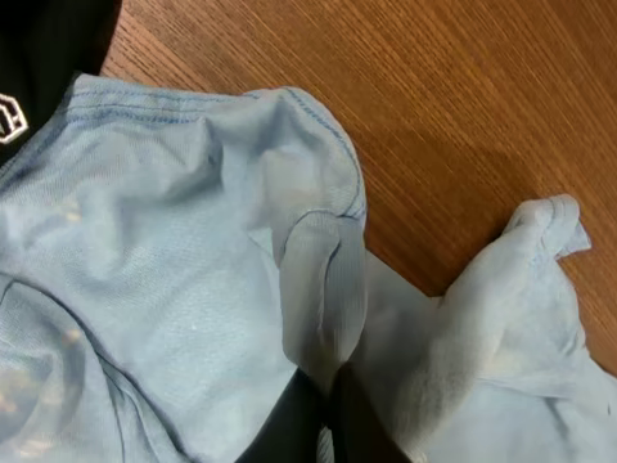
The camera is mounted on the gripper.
Checking: how far is the spot at pixel (x=147, y=224) from the spot at pixel (x=537, y=274)? No need to be exact. Answer in a sentence. -> In the real scene, the spot at pixel (x=147, y=224) and the spot at pixel (x=537, y=274) are separated by 180 mm, point to point.
What's the depth to the spot at pixel (x=73, y=428)? No need to be exact. Answer in a sentence. -> Seen from the camera, the spot at pixel (x=73, y=428) lies at a depth of 174 mm.
How far into the scene is the spot at pixel (x=540, y=226), counting from the camera? No need to be exact. Answer in a sentence. -> From where the picture was taken, the spot at pixel (x=540, y=226) is about 190 mm away.
Can you tell how far the spot at pixel (x=359, y=127) is from the camera? No need to be exact. Answer in a sentence. -> The spot at pixel (x=359, y=127) is at a depth of 188 mm.
The spot at pixel (x=113, y=113) and the spot at pixel (x=73, y=428): distance? No need to be exact. Answer in a sentence. -> A string stretched from the spot at pixel (x=113, y=113) to the spot at pixel (x=73, y=428) would measure 129 mm.
